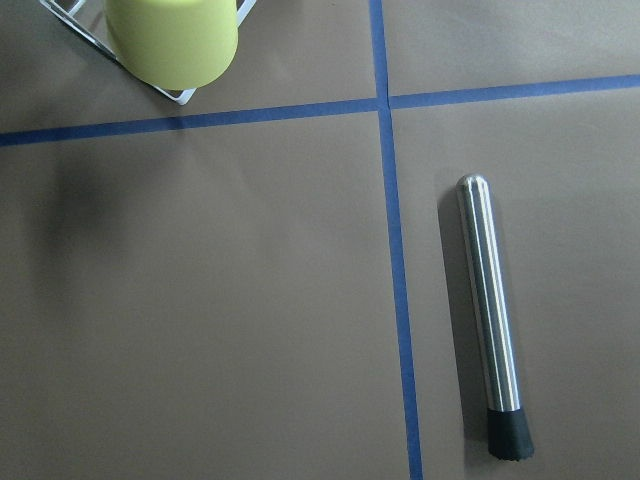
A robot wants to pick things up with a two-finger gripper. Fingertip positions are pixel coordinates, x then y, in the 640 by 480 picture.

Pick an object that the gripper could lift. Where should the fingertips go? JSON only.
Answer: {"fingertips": [[458, 317], [517, 309]]}

